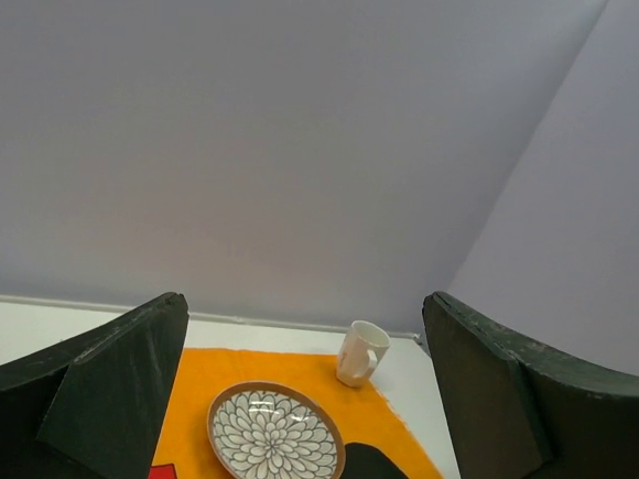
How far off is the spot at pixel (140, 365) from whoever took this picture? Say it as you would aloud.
eleven centimetres
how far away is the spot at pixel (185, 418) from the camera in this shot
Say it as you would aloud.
sixty centimetres
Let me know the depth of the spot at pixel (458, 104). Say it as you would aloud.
eighty-nine centimetres
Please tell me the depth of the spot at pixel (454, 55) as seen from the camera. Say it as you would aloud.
eighty-three centimetres
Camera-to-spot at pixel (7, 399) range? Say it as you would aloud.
seven centimetres
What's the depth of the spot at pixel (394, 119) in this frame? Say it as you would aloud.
eighty-five centimetres
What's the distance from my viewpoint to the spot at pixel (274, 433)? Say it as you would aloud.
sixty-three centimetres
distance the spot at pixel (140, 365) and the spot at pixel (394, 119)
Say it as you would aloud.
eighty centimetres
